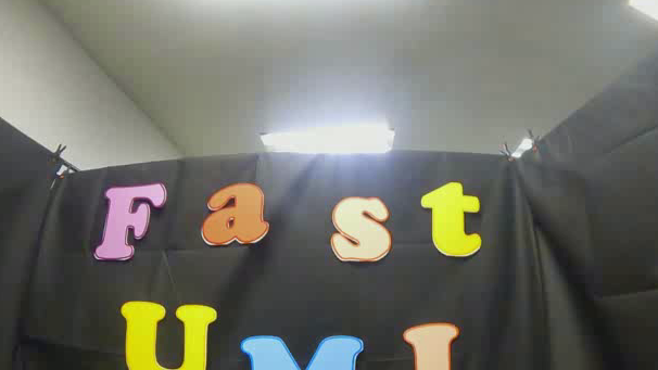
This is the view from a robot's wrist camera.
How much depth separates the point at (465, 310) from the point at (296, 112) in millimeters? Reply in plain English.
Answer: The point at (296, 112) is 2046 millimeters farther back.
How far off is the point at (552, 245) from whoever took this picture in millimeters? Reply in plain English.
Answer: Somewhere near 885 millimeters.
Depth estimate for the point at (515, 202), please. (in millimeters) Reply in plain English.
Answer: About 1067 millimeters.
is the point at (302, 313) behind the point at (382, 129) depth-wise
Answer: no
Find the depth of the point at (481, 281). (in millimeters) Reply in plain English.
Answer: The point at (481, 281) sits about 903 millimeters away.
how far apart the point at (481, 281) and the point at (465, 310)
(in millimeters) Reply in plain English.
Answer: Somewhere around 115 millimeters.
